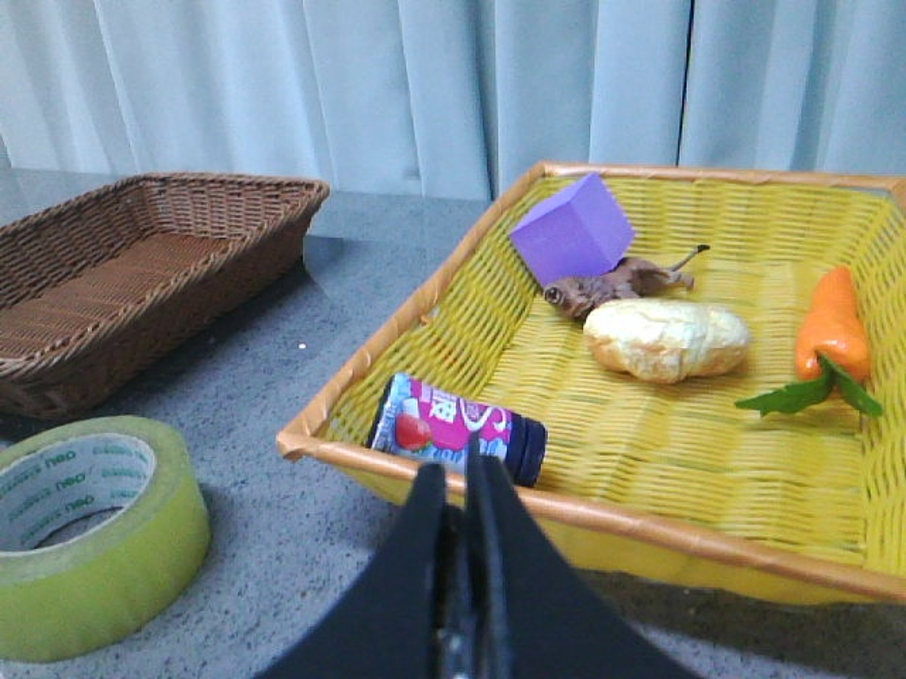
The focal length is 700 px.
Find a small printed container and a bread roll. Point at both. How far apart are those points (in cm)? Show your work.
Small printed container: at (460, 429), depth ≈ 32.3 cm
Bread roll: at (666, 341), depth ≈ 39.6 cm
Difference across the image ≈ 12.4 cm
Depth difference = 39.6 - 32.3 = 7.3 cm
Distance = √(difference across the image² + depth difference²) = √(12.4² + 7.3²) = 14.4 cm
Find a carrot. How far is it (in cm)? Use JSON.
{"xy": [831, 326], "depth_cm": 40.7}
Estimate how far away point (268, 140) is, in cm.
86.4
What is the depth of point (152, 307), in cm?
45.2
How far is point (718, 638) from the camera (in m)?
0.288
